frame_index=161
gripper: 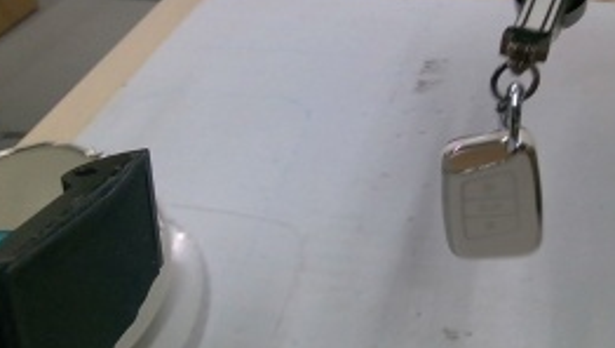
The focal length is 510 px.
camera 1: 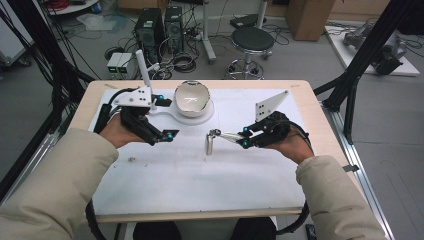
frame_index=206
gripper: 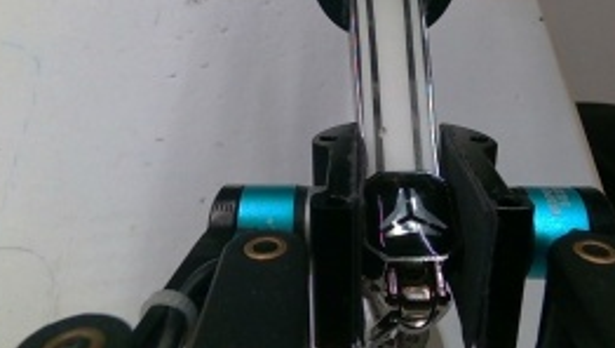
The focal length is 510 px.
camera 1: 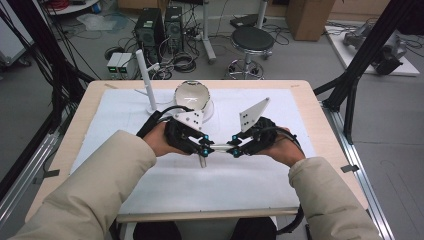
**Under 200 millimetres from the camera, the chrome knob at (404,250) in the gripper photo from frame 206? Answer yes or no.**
yes

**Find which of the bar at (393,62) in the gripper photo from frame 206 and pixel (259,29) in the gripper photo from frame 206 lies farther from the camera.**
Pixel (259,29) in the gripper photo from frame 206 is more distant.

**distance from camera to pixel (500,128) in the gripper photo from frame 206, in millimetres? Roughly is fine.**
Looks like 268 millimetres.

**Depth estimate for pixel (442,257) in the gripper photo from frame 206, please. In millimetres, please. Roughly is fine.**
Maybe 87 millimetres.

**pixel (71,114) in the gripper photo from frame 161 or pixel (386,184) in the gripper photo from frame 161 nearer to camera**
Pixel (386,184) in the gripper photo from frame 161, by the look of it.

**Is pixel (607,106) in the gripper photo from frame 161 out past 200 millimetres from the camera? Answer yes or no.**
yes

